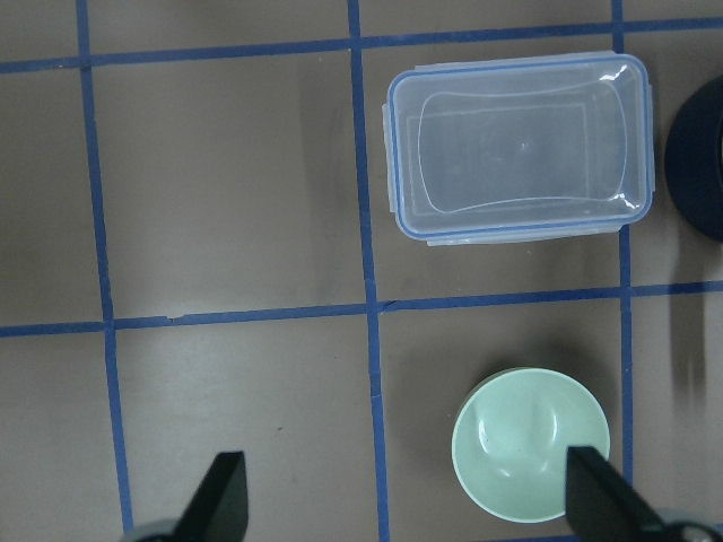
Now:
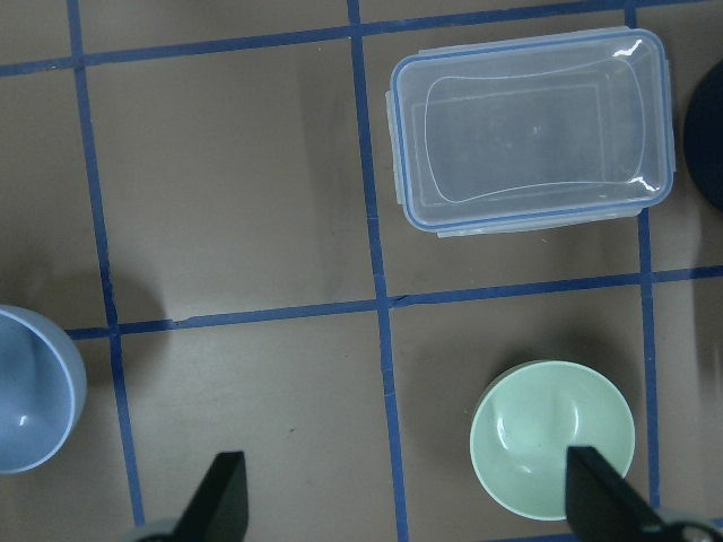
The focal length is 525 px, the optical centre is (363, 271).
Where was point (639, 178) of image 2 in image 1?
[621, 196]
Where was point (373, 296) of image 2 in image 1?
[363, 300]
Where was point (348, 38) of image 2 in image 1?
[348, 50]
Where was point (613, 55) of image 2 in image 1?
[600, 79]
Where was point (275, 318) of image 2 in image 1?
[267, 319]
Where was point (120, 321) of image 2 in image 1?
[116, 316]
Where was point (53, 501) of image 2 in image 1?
[42, 492]
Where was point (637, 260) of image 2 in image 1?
[617, 274]
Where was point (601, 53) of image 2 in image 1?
[588, 76]
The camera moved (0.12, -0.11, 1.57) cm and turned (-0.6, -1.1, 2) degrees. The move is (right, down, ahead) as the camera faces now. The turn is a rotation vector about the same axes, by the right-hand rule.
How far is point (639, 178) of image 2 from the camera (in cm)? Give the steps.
In image 1: (621, 196)
Lens distortion: small
With the camera's turn undone = (621, 196) rotated by (0.6, 1.1, -2) degrees = (631, 180)
Disparity in x = 631 - 639 = -8 px, too small to triangulate
Depth ~ 38.7 cm
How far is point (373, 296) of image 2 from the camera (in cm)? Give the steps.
In image 1: (363, 300)
Lens distortion: small
With the camera's turn undone = (363, 300) rotated by (0.6, 1.1, -2) degrees = (374, 294)
Disparity in y = 294 - 296 = -2 px, too small to triangulate
Depth ~ 47.4 cm
